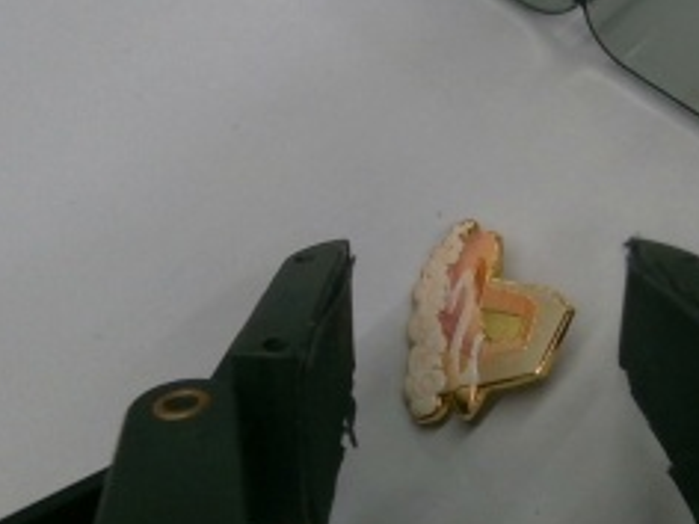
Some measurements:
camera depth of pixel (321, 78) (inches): 6.0
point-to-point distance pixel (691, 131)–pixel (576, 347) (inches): 2.2
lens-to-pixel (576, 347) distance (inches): 4.5
